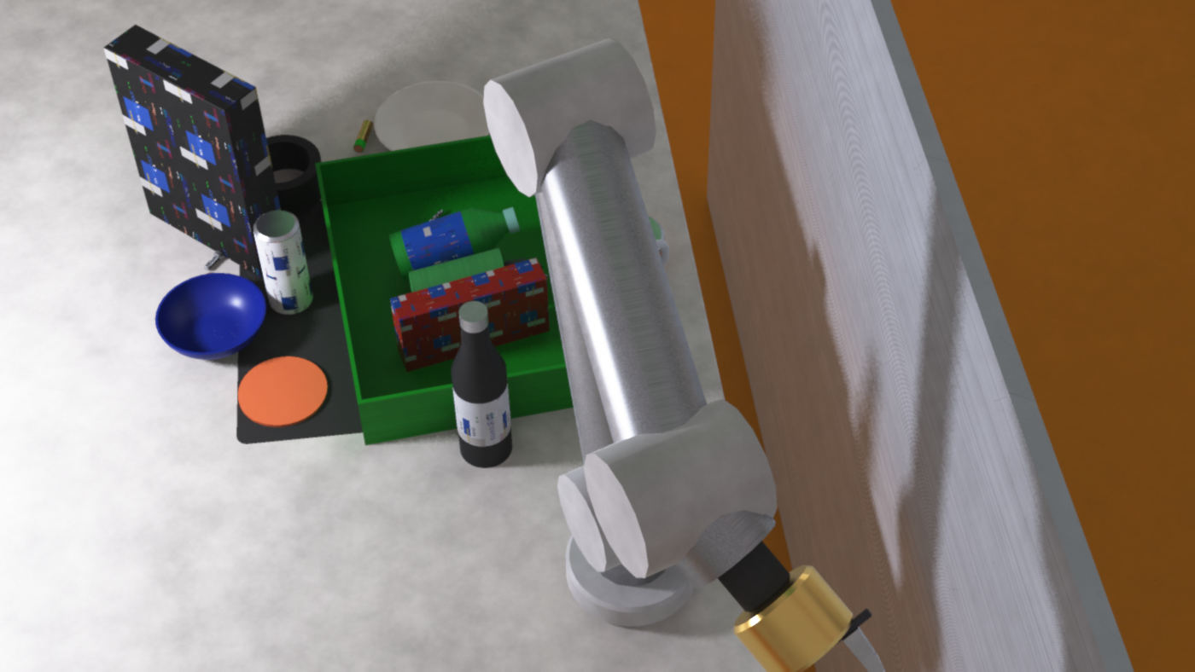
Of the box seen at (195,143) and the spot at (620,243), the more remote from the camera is the box seen at (195,143).
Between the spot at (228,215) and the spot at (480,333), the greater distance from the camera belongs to the spot at (228,215).
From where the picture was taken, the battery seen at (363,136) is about 7.9 ft away.
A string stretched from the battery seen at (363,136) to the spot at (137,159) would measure 1.0 ft.
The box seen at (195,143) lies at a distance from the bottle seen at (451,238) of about 1.0 ft.
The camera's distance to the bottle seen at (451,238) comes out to 7.2 ft.
